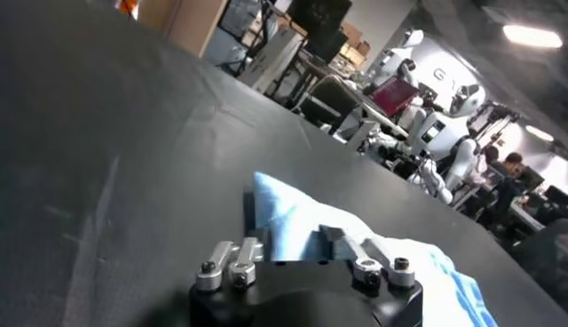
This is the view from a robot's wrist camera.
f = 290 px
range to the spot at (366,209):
42.7 cm
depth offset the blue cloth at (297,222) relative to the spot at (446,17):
-568.1 cm
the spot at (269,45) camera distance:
270.8 cm
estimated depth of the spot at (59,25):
32.4 cm
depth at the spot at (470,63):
593.9 cm
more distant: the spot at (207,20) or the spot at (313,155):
the spot at (207,20)
